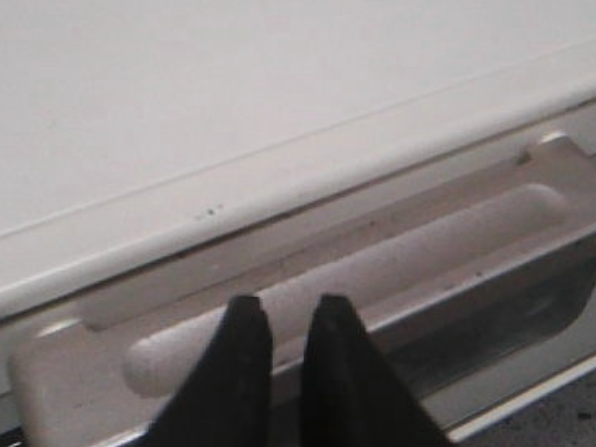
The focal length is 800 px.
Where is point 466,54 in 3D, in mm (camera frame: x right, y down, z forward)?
(39, -39, 184)

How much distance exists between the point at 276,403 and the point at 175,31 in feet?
0.29

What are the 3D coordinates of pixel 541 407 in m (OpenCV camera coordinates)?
(0.103, 0.077, 0.356)

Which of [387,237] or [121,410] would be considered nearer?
[121,410]

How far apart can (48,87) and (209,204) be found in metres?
0.05

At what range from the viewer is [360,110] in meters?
0.17

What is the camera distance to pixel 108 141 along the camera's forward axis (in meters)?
0.16

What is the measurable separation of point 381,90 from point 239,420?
0.351ft

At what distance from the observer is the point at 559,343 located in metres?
0.31

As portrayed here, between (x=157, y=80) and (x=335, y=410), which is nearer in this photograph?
(x=335, y=410)

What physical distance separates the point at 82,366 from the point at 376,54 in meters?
0.09

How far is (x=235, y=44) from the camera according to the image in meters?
0.18

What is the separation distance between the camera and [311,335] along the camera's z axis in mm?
101

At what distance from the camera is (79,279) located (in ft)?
0.48

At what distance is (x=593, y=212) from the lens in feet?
0.57

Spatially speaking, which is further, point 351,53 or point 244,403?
point 351,53

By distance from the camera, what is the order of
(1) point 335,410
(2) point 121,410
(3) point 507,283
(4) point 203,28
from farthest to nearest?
(4) point 203,28 → (3) point 507,283 → (2) point 121,410 → (1) point 335,410

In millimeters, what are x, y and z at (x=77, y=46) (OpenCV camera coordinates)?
(-50, -40, 180)

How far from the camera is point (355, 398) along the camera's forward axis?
86 millimetres

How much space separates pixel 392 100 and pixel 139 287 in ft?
0.22

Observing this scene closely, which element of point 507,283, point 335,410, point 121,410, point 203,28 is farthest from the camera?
point 203,28

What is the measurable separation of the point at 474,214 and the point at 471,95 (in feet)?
0.09

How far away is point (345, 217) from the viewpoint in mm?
169
